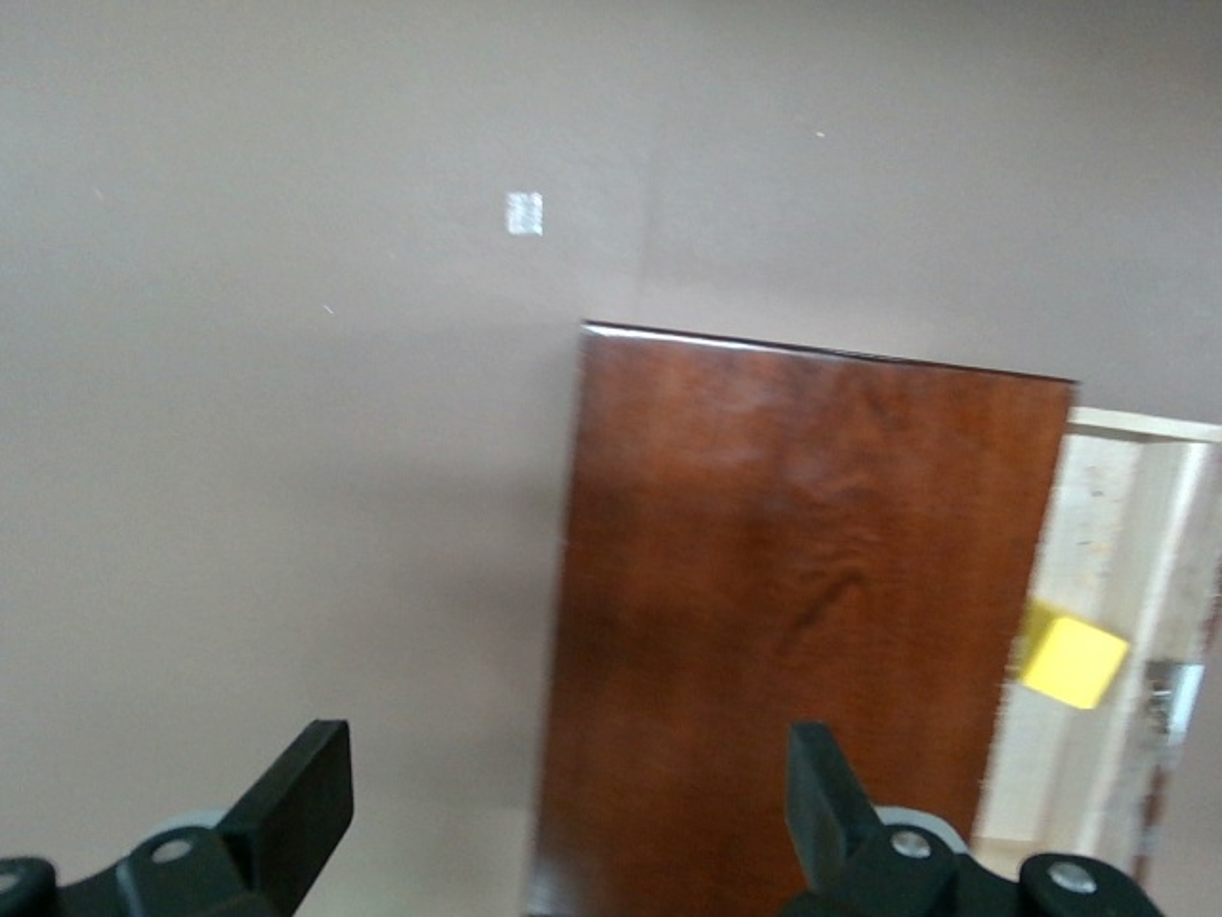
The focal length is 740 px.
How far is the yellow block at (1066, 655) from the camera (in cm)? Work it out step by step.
Actual span ≈ 4.9 cm
Edges: (1049, 694), (1082, 621)
Span in the image = √((1082 − 1049)² + (694 − 621)²) = 80 px
Distance = focal length × actual span ÷ span in the image = 740 × 4.9 ÷ 80 = 45.3 cm
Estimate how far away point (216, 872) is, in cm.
10.2
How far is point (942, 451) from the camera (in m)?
0.38
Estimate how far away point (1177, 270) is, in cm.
57.3
